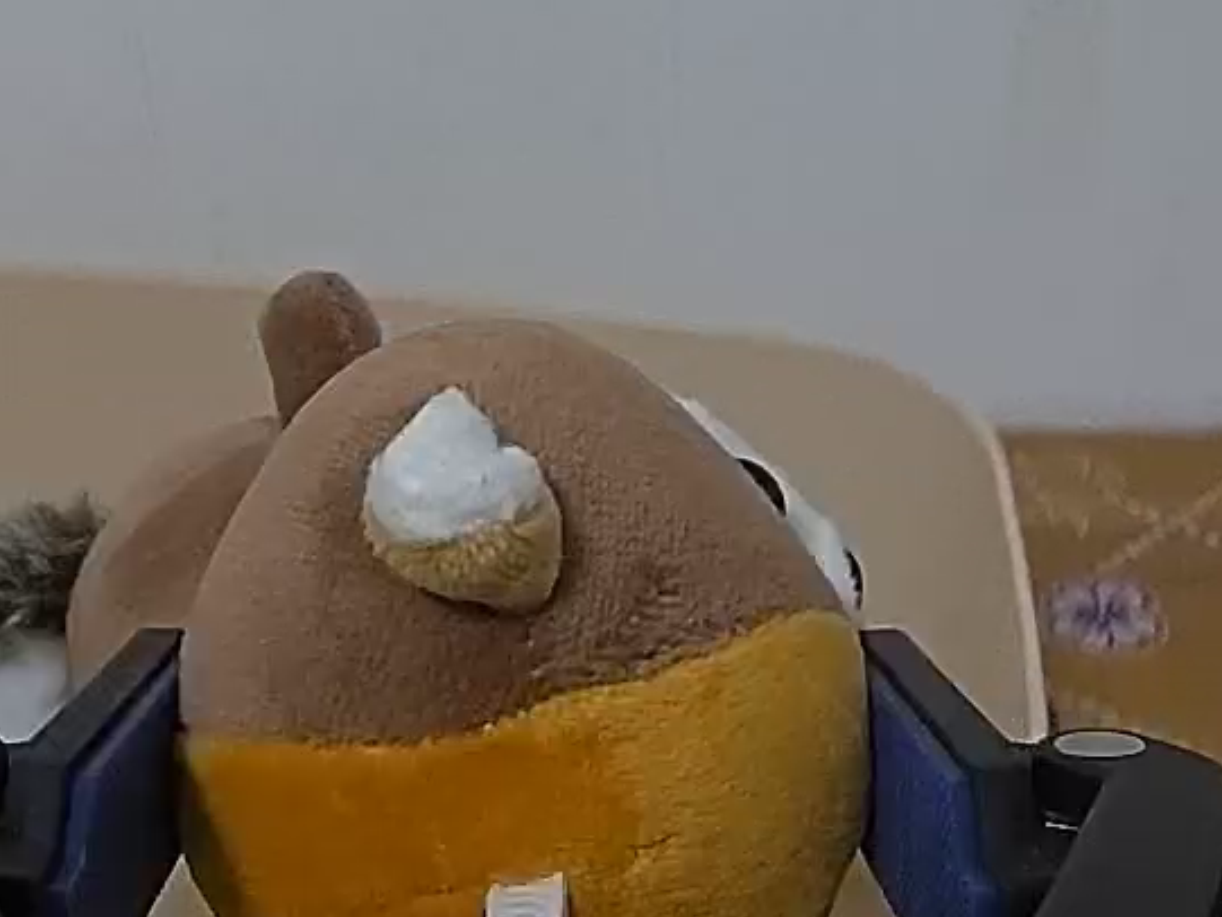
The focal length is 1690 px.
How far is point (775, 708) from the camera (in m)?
0.109
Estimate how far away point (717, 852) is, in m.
0.105
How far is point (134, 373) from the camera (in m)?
0.308
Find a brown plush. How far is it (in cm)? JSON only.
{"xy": [642, 719], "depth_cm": 10.5}
